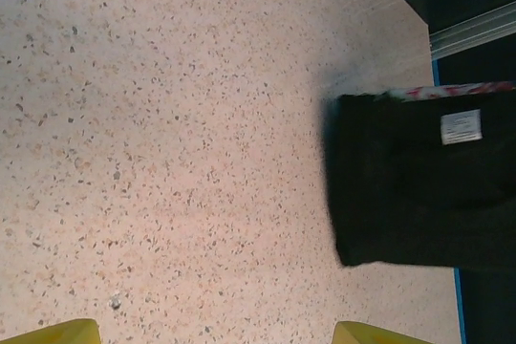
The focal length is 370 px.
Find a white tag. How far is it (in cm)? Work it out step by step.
Position in the image: (462, 127)
Edges: (458, 113), (463, 141)
Apparent span = sqrt((463 - 458)^2 + (141 - 113)^2) = 28 px
Physical span ≈ 2.4 cm
Distance from the camera = focal length * physical span / apparent span = 370 * 2.4 / 28 = 31.7 cm
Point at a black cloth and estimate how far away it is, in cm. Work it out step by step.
Position in the image: (415, 199)
Edges: (420, 101), (420, 264)
Apparent span = 264 - 101 = 163 px
Physical span ≈ 14.6 cm
Distance from the camera = focal length * physical span / apparent span = 370 * 14.6 / 163 = 33.1 cm
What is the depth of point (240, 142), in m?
0.291
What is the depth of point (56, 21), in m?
0.199
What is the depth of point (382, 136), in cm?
34.3
